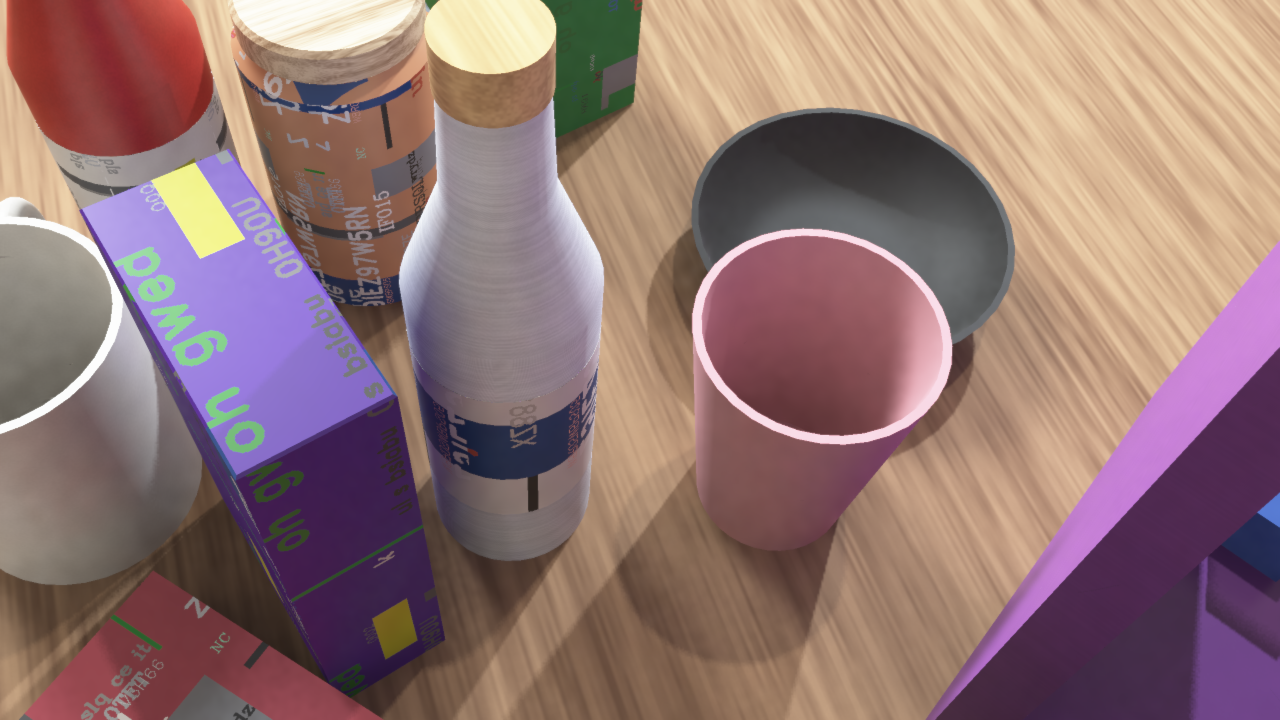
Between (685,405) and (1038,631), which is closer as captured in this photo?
(1038,631)

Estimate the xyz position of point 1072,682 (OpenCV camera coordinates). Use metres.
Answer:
(0.153, 0.114, 0.418)

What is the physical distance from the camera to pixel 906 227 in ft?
1.791

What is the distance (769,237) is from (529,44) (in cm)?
15.5

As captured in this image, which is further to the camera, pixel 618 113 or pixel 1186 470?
pixel 618 113

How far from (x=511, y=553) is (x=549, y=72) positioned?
219 millimetres

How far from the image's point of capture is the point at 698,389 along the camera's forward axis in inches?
15.56

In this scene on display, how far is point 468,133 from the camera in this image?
281mm

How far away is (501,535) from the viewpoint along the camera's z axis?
16.89 inches

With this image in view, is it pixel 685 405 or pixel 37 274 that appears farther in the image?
pixel 685 405

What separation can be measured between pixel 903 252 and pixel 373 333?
0.238m

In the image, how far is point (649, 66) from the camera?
0.600m

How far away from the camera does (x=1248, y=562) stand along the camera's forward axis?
1.472ft

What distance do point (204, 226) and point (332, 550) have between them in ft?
0.307

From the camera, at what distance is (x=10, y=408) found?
45.7 centimetres

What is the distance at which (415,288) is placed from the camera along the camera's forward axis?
0.333m

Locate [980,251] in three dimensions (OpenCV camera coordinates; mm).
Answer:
(150, -48, 522)
